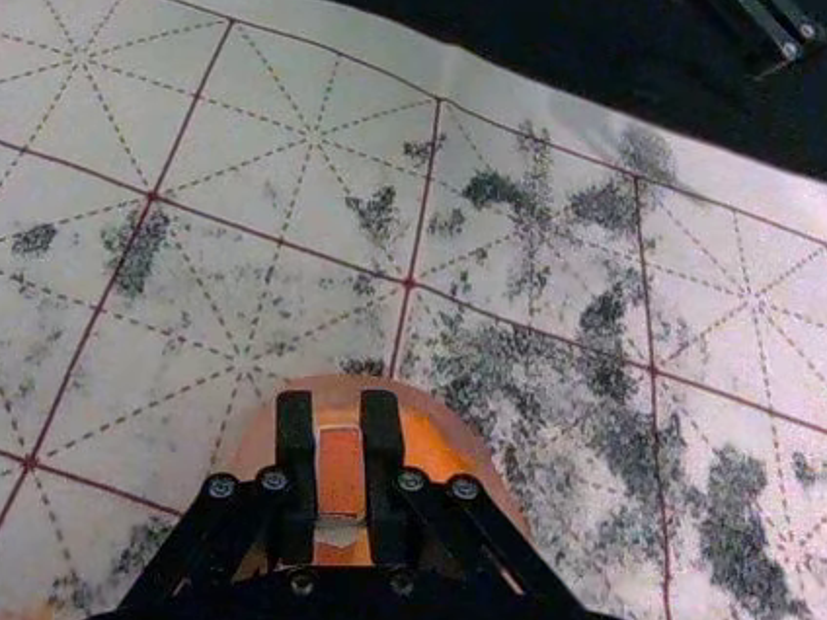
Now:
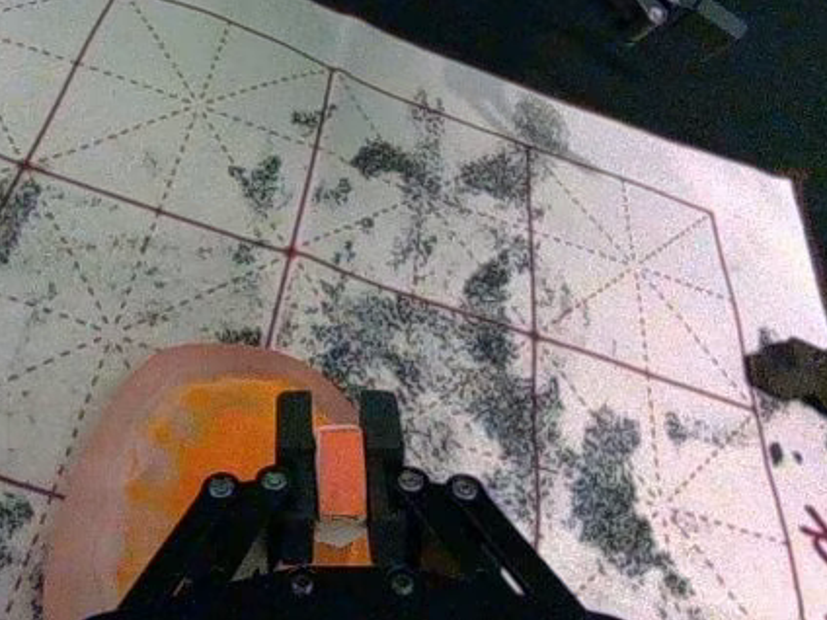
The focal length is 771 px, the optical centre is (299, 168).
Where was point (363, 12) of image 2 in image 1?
[468, 43]
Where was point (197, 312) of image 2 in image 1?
[322, 343]
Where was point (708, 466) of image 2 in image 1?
out of view
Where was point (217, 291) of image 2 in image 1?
[340, 322]
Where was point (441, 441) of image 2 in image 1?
[565, 476]
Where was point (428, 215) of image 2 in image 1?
[540, 246]
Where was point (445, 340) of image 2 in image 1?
[563, 373]
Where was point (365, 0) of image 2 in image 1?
[468, 30]
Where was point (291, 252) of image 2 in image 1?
[409, 283]
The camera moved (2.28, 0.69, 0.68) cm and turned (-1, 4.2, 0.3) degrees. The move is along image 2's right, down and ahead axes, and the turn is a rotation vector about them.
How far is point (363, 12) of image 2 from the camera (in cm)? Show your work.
Match in image 1: (468, 43)
Lens distortion: small
Without the rotation = (468, 43) rotated by (1, -4.2, -0.3) degrees = (409, 30)
Shift in x = 409 - 363 = 46 px
Pixels from centre = 409 - 299 = 110 px
Depth = (focal length * move right - pixels from centre * move ahead) / shift = (771 * 2.28 - 110 * 0.68) / 46 = (1757.88 - 74.8) / 46 = 1683.08 / 46 = 36.6 cm
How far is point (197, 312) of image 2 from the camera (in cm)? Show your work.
Match in image 1: (322, 343)
Lens distortion: small
Without the rotation = (322, 343) rotated by (1, -4.2, -0.3) degrees = (266, 329)
Shift in x = 266 - 197 = 69 px
Pixels from centre = 266 - 299 = -33 px
Depth = (focal length * move right - pixels from centre * move ahead) / shift = (771 * 2.28 - (-33) * 0.68) / 69 = (1757.88 - (-22.44)) / 69 = 1780.32 / 69 = 25.8 cm
